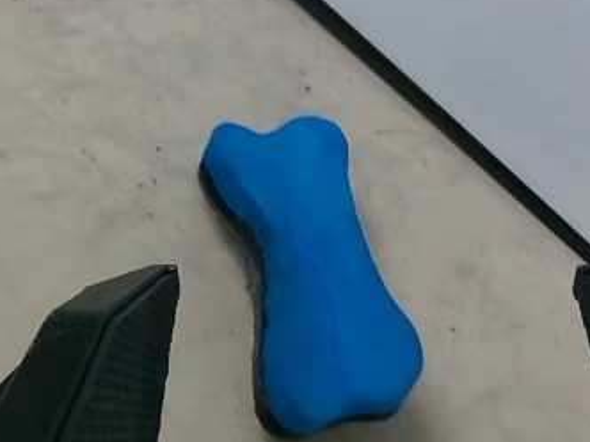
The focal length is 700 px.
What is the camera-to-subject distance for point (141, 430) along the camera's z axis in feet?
0.286

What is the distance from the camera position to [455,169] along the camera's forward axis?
212 mm

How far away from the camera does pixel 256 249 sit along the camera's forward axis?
171 mm

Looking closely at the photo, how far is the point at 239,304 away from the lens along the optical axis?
0.162 meters

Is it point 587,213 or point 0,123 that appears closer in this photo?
point 0,123

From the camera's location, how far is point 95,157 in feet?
0.561

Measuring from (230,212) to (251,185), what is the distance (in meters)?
0.014

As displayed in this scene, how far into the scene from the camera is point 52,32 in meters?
0.189

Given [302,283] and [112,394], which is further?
[302,283]

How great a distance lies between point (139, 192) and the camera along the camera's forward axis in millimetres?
170

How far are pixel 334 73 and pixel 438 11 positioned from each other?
3.6 cm

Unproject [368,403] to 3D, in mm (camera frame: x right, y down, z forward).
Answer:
(14, 35, 136)

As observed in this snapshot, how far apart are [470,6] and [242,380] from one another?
0.121 metres

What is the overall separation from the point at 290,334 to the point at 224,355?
1.9cm

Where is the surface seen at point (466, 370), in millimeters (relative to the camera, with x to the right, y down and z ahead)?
(42, 37, 173)

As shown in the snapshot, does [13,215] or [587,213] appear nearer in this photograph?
[13,215]

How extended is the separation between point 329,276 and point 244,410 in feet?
0.110

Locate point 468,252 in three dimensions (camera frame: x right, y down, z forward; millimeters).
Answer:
(48, 9, 195)

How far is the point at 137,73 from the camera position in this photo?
0.192m

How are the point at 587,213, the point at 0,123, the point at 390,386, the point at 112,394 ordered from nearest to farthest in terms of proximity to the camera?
the point at 112,394
the point at 390,386
the point at 0,123
the point at 587,213

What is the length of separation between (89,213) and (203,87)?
55 mm

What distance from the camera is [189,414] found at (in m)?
0.143

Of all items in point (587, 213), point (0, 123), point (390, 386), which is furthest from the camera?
point (587, 213)
